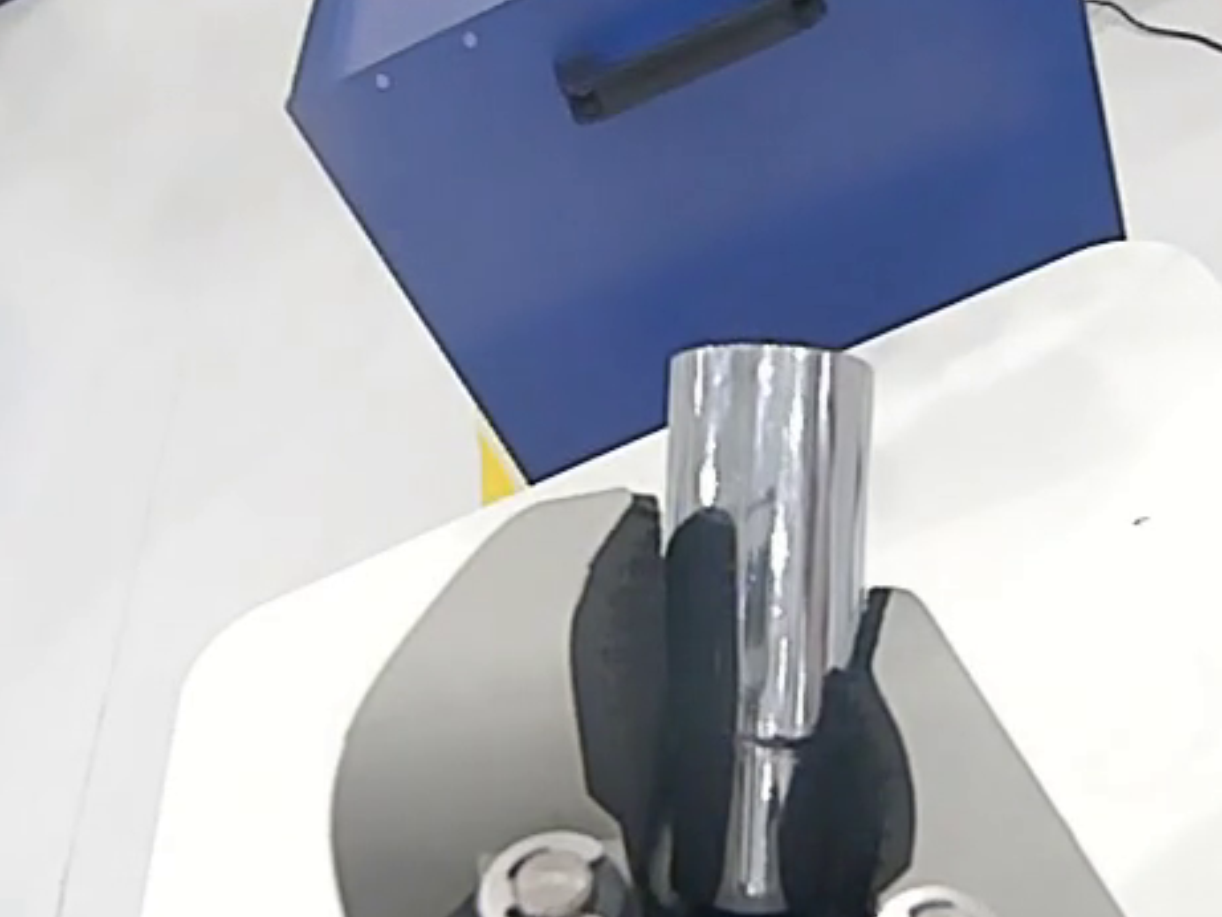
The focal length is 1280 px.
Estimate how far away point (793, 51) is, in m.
0.66
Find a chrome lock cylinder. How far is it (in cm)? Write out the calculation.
Location: (764, 576)
Opposite edges: (752, 910), (769, 343)
Size in pixels = √((769 − 752)² + (910 − 343)²) = 567 px
Real size ≈ 5.1 cm
Depth = focal length × real size ÷ size in pixels = 1280 × 5.1 ÷ 567 = 11.5 cm
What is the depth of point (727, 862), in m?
0.10
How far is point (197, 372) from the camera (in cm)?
237.3
